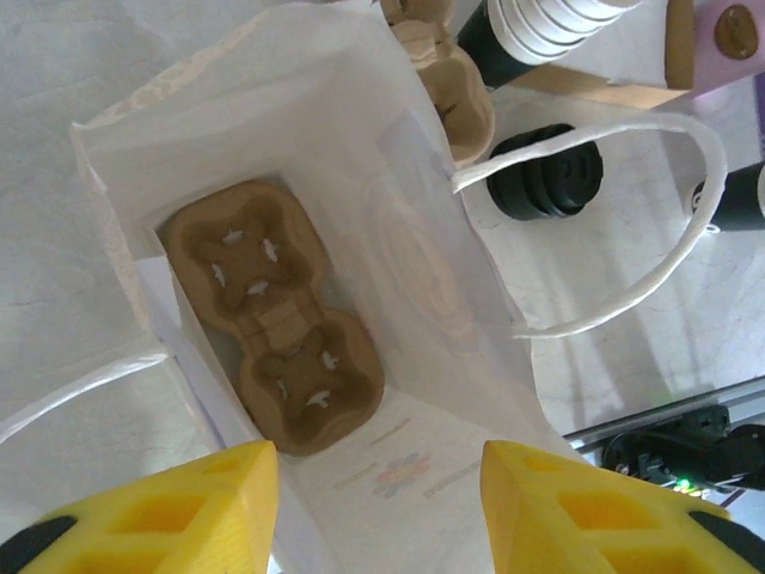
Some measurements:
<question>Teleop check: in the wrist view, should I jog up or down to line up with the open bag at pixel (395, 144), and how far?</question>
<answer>0.039 m up.</answer>
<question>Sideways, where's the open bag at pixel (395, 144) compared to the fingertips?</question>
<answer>0.008 m to the right.</answer>
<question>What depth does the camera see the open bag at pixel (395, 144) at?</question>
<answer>Around 0.204 m.</answer>
